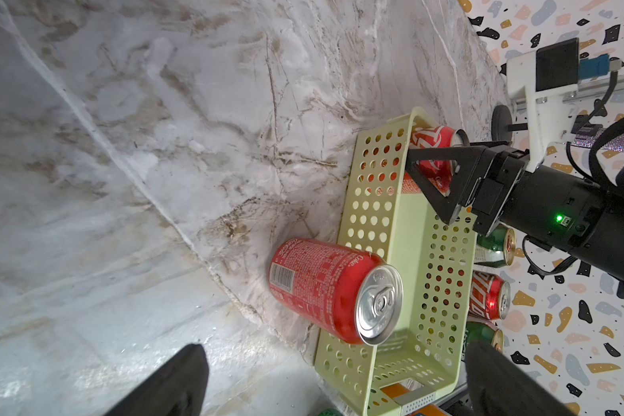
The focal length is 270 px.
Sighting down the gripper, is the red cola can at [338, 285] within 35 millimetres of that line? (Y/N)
N.

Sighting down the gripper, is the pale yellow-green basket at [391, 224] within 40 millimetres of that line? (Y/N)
N.

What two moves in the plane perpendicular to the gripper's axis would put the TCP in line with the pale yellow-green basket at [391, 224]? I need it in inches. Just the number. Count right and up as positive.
(2.1, -1.8)

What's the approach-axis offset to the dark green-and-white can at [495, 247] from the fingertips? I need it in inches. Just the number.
10.3

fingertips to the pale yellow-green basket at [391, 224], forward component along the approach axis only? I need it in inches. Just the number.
6.3

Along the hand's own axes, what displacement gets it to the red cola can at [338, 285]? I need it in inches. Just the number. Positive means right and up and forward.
(0.1, -2.0, 3.4)

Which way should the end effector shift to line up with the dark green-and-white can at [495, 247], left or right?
right

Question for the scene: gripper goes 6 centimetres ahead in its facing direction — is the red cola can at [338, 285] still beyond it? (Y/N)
Y.

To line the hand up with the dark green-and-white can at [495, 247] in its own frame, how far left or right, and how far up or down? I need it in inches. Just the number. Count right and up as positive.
(9.3, -5.7)

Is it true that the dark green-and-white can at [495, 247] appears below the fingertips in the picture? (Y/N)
N.

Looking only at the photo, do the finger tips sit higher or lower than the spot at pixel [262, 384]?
Higher.

